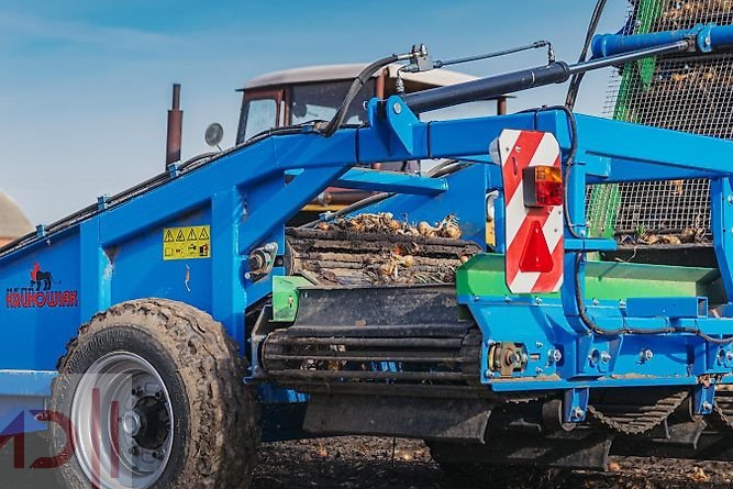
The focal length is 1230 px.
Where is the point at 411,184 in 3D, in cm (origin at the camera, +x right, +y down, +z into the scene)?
(24, -32, 652)

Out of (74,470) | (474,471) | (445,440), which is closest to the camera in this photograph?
(445,440)

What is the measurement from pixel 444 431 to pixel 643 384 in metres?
0.90

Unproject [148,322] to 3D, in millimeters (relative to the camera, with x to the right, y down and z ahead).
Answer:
(-916, 329, 5195)

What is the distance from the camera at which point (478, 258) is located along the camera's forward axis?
447cm

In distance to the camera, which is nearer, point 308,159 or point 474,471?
point 308,159

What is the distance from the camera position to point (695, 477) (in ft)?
21.6

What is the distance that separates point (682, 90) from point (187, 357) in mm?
3730

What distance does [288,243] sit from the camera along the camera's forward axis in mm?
5595

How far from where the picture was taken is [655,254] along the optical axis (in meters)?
6.42

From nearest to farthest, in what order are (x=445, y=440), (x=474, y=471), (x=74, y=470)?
(x=445, y=440), (x=74, y=470), (x=474, y=471)

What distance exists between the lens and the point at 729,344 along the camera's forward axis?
5233mm

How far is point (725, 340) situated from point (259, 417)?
1.96m

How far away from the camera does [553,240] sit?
450 cm

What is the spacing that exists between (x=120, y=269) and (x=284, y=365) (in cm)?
131

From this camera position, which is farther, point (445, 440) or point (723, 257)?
point (723, 257)

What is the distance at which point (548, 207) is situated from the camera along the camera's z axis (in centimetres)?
448

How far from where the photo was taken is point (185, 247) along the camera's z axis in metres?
5.63

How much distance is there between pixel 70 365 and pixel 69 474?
47cm

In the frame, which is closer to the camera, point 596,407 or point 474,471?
point 596,407

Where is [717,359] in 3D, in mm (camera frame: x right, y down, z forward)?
(1467, 483, 5159)

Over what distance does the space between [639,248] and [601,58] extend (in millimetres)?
1150

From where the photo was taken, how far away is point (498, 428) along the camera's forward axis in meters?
4.97
